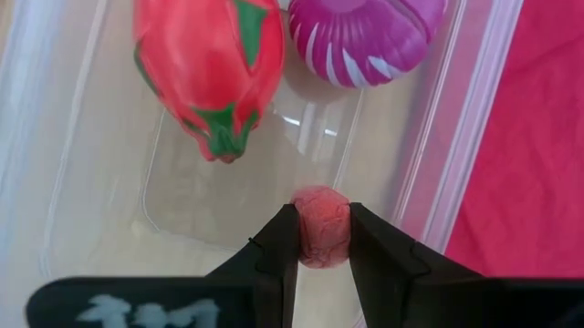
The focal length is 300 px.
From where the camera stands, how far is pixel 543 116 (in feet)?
0.486

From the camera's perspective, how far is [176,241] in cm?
12.8

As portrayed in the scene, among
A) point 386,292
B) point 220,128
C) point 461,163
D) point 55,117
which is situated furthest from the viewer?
point 461,163

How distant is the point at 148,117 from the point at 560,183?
0.206 m

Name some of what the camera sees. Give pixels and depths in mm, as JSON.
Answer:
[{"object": "small red ball", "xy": [321, 227], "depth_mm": 94}, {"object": "purple-and-white striped ball", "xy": [366, 36], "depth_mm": 90}]

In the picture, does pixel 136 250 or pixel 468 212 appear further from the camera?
pixel 468 212

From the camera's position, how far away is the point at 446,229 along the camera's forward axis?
0.145 metres

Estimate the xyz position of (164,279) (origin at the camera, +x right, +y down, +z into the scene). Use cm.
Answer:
(-1.5, 1.4, 3.5)

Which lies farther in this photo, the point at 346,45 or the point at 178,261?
the point at 178,261

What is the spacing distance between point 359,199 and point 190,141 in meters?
0.081

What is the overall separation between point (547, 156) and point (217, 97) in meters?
0.168

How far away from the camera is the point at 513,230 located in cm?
15.1

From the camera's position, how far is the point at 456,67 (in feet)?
0.457

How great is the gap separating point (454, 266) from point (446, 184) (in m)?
0.093

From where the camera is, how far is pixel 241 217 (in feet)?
0.431

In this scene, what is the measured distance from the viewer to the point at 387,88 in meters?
0.137

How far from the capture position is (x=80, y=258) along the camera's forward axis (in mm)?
123

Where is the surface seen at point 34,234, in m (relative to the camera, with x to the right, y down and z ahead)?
(-0.106, 0.028, 0.119)
